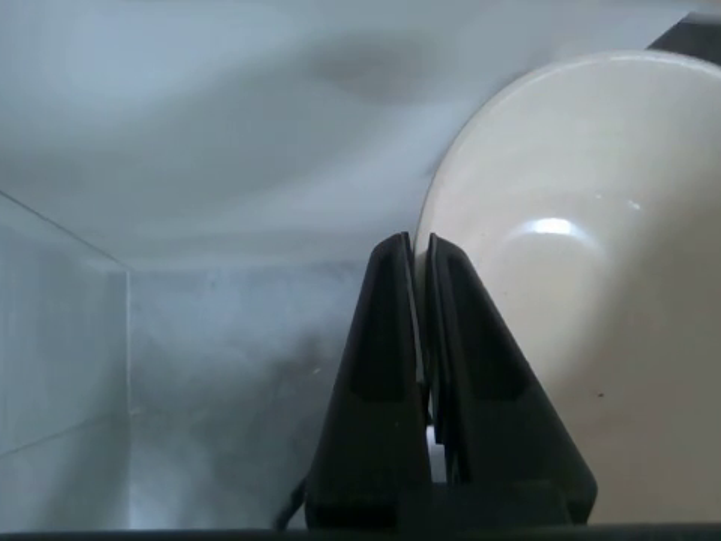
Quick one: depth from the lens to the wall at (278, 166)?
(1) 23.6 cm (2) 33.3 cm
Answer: (2) 33.3 cm
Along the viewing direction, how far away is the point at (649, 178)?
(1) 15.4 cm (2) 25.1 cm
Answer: (1) 15.4 cm
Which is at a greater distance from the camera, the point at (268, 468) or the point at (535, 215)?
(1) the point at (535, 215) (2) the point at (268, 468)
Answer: (2) the point at (268, 468)
